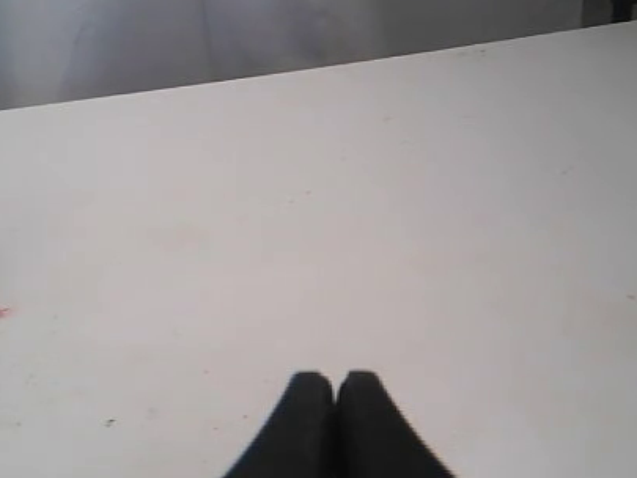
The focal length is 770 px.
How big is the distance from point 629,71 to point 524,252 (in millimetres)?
250

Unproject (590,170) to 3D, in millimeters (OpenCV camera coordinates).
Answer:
(172, -43, 493)

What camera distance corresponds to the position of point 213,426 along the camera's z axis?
35.6cm

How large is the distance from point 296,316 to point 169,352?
6.9 cm

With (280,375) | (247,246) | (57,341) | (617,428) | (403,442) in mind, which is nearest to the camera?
(403,442)

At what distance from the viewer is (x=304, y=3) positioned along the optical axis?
0.79 metres

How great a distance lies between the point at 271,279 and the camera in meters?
0.44

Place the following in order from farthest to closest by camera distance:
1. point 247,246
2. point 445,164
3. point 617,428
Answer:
1. point 445,164
2. point 247,246
3. point 617,428

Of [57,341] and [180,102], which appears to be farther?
[180,102]

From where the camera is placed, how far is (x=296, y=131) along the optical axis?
0.59m

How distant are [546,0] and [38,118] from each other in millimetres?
504

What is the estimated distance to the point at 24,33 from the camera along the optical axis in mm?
803

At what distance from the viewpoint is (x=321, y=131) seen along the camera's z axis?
1.924ft

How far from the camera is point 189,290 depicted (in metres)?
0.44

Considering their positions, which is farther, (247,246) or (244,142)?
(244,142)

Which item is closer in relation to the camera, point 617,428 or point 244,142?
point 617,428

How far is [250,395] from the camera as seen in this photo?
36.9cm

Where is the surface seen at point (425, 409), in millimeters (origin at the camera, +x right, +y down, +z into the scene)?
(48, 77, 348)

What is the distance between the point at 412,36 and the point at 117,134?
33.7 centimetres

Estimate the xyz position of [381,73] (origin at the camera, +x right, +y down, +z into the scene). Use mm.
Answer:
(53, -141, 662)

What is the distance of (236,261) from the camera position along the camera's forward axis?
1.513ft

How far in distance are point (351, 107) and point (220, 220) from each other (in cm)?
17.2

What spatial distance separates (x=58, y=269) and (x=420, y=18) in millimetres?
478
